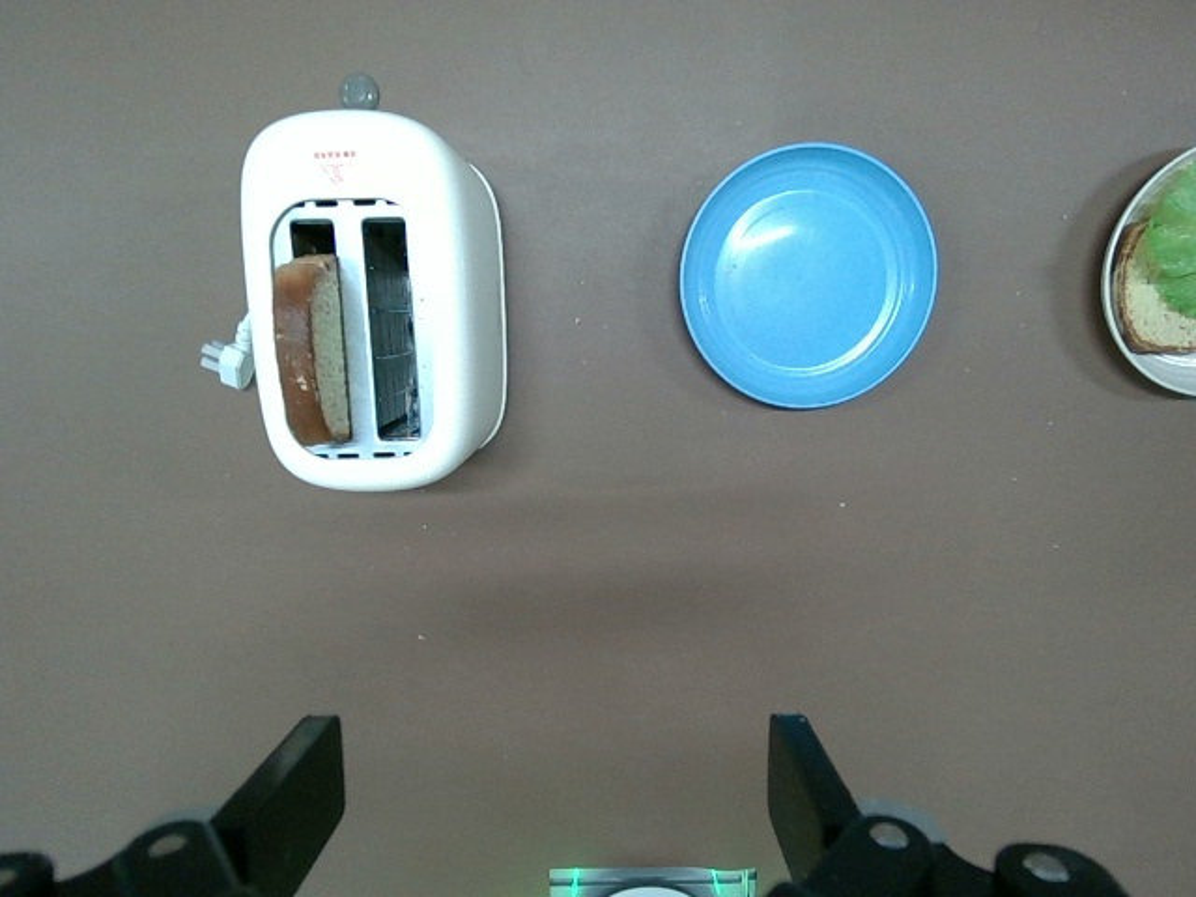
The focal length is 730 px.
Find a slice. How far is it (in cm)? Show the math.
Location: (309, 331)
Edges: (302, 256), (318, 444)
Size in pixels = √((318 − 302)² + (444 − 256)²) = 189 px
Real size ≈ 10.1 cm
Distance = focal length × real size / size in pixels = 730 × 10.1 / 189 = 39.0 cm
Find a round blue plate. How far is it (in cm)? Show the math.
Location: (808, 260)
Edges: (809, 144), (809, 406)
Size in pixels = 406 − 144 = 262 px
Real size ≈ 19.7 cm
Distance = focal length × real size / size in pixels = 730 × 19.7 / 262 = 54.9 cm
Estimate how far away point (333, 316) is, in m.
0.403
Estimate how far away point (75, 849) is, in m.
0.671
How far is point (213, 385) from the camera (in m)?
0.589
